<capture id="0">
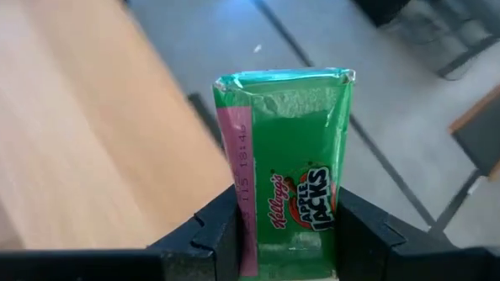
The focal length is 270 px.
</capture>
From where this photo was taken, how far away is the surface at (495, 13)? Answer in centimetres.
Depth: 275 cm.
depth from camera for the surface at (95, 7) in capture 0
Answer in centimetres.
The surface at (95, 7) in capture 0 sits about 35 cm away.
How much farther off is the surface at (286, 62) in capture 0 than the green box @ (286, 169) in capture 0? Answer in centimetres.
179 cm farther.
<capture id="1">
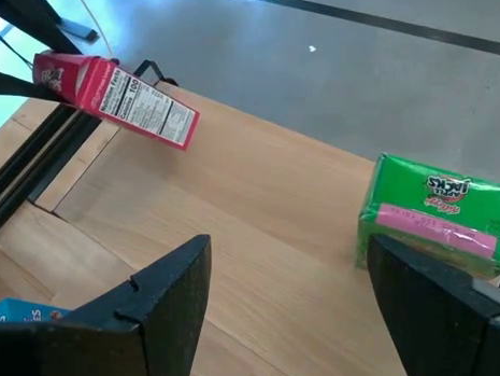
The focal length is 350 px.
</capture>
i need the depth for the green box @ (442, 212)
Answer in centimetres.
Depth: 17 cm.
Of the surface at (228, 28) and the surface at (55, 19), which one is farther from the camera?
I think the surface at (55, 19).
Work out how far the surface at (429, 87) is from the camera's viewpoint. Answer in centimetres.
I'd say 153 cm.
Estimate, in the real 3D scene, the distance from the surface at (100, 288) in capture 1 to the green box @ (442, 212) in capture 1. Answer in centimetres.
That's roughly 46 cm.
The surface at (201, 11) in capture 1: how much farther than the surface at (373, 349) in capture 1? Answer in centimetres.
About 188 cm.
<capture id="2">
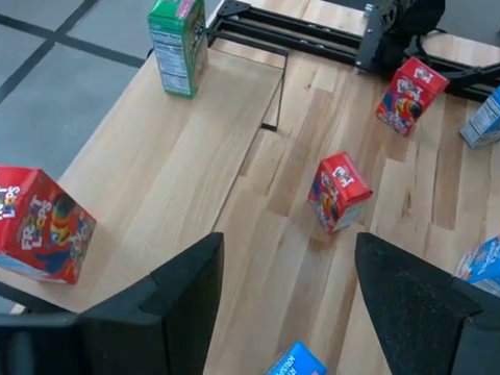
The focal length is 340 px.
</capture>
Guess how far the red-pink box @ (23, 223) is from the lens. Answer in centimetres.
The camera is 27 cm from the red-pink box @ (23, 223).
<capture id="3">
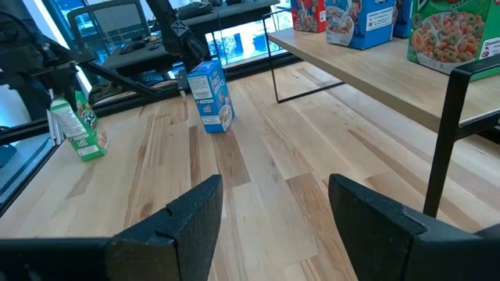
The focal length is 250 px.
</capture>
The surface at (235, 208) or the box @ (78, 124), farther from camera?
The more distant is the box @ (78, 124).
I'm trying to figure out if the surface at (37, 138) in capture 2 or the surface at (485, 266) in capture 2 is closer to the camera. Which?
That would be the surface at (485, 266) in capture 2.
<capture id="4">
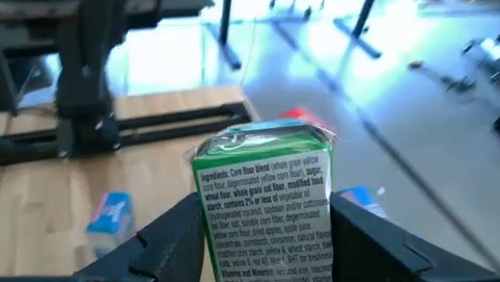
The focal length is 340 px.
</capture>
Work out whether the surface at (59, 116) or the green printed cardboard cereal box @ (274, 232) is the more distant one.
The more distant is the surface at (59, 116).
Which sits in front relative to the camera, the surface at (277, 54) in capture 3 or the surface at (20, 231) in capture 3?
The surface at (20, 231) in capture 3 is the nearer one.
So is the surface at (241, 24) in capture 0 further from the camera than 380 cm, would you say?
no
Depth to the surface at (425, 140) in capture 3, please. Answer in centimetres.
About 36 cm from the camera.
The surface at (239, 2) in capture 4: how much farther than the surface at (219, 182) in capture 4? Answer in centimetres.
Just about 352 cm.
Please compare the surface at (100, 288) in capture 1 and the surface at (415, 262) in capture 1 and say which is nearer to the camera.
It's the surface at (415, 262) in capture 1.
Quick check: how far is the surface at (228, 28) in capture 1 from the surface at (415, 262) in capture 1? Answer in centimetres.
I get 214 cm.
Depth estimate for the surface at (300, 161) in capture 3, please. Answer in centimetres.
38 cm.
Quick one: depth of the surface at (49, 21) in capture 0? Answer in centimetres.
Its depth is about 32 cm.
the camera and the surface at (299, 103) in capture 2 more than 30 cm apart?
yes
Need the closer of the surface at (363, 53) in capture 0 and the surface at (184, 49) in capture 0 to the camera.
The surface at (184, 49) in capture 0 is closest.
